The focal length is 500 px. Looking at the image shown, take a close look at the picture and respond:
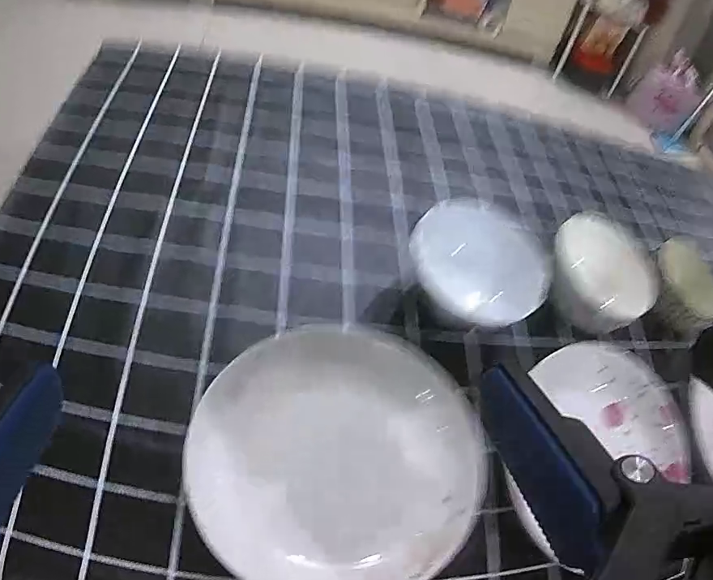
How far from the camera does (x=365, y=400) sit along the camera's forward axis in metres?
0.337

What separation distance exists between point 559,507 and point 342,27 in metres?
1.792

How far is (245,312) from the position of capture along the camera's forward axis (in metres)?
0.361

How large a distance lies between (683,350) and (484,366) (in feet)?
0.896

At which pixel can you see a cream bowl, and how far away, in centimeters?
(605,269), 45.8 centimeters

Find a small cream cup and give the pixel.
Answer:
(690,285)

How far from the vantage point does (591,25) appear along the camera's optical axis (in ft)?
5.337

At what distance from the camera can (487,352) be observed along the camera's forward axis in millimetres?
399

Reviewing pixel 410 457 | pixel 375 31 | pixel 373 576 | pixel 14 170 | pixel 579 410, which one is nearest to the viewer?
pixel 373 576

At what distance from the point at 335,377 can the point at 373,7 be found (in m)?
1.634

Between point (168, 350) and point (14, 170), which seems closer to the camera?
point (168, 350)

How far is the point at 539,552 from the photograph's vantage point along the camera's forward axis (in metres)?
0.310

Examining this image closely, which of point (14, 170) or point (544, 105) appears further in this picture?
point (544, 105)

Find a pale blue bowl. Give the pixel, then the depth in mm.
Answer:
(480, 261), 424 mm

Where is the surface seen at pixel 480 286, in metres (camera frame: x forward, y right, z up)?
(0.422, 0.108, 0.001)

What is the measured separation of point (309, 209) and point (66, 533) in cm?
32.5

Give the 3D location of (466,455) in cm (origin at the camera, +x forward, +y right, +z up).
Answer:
(31.6, 7.6, -11.1)

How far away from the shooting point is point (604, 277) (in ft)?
1.510

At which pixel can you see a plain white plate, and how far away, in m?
(334, 464), 0.307 m

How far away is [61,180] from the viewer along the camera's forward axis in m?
0.377

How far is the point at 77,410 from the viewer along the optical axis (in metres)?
0.281
